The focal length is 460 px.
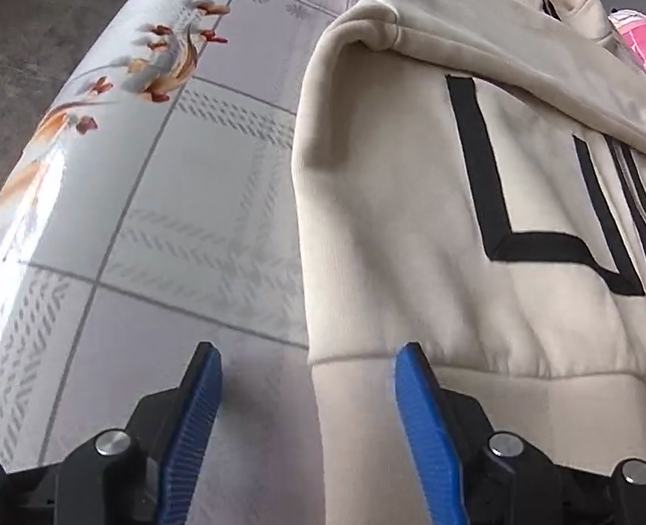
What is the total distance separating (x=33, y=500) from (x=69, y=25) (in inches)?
41.24

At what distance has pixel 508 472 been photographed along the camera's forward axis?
0.234 feet

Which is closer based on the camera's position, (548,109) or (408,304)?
(408,304)

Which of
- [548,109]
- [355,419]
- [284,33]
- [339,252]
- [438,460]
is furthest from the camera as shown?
[548,109]

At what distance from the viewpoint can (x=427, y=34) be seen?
0.232 meters

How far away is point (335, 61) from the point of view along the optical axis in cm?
19.1

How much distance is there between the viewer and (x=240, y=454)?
118mm

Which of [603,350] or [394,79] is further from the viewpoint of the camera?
[394,79]

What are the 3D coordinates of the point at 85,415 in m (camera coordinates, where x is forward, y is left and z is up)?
(0.106, 0.063, -0.042)

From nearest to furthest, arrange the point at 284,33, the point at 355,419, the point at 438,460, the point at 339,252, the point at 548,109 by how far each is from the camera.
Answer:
1. the point at 438,460
2. the point at 355,419
3. the point at 339,252
4. the point at 284,33
5. the point at 548,109

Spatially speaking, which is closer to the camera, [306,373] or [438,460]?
[438,460]

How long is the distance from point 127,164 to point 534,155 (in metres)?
0.201

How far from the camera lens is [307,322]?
145 millimetres

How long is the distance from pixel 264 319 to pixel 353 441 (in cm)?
4.6

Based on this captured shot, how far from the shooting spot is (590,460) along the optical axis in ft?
0.475

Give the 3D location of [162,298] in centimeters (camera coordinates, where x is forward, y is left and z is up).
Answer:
(13.0, 4.7, -1.1)

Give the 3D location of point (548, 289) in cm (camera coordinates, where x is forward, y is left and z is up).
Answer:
(18.2, -9.7, -1.2)

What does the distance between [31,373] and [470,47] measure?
26.6 centimetres

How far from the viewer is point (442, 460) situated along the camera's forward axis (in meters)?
0.080

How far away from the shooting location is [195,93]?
6.77 inches

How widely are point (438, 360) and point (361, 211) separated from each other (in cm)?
5.9

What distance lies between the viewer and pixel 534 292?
0.182m

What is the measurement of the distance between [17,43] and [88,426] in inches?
38.50
